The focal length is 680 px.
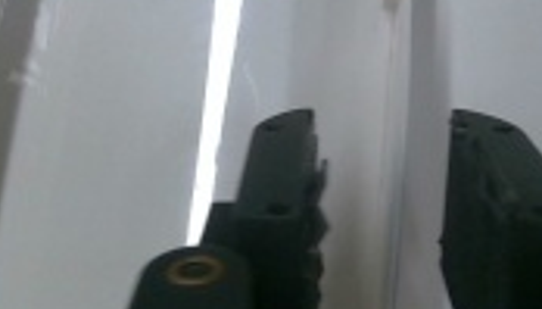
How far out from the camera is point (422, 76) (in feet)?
0.570

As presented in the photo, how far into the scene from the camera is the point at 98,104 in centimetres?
18.4

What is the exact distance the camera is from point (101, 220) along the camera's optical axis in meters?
0.177

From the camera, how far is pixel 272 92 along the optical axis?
0.182m

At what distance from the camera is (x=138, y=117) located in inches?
7.20

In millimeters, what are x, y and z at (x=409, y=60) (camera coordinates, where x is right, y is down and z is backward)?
(37, -25, -176)

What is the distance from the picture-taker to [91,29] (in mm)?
190

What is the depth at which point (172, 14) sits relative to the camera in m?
0.189

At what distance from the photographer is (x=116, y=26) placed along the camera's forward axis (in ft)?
0.622

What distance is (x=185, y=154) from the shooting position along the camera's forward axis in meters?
0.180
